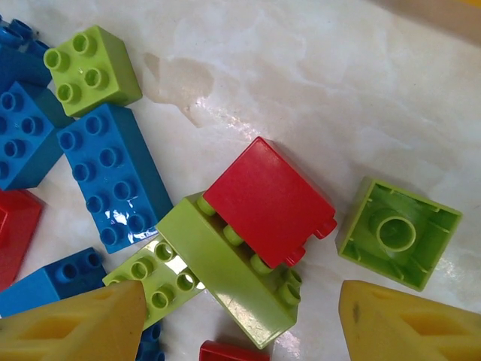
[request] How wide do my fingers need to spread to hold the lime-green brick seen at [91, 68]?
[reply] 1.4 inches
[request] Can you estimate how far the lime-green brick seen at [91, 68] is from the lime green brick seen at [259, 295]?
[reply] 4.7 inches
